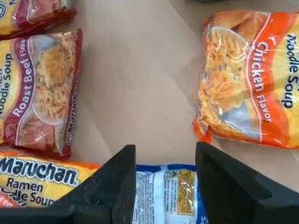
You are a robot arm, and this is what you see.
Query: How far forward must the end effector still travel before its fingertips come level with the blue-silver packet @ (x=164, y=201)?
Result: Roughly 6.8 centimetres ahead of the tips.
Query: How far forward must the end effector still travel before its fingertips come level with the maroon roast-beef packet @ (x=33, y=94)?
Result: Roughly 14.3 centimetres ahead of the tips.
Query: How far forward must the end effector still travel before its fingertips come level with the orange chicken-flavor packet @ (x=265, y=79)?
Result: Roughly 10.6 centimetres ahead of the tips.
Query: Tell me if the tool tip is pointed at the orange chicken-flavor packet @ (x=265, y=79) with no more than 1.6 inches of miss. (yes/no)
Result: No.
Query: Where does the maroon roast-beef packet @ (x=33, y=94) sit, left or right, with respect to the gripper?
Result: Left, I think.
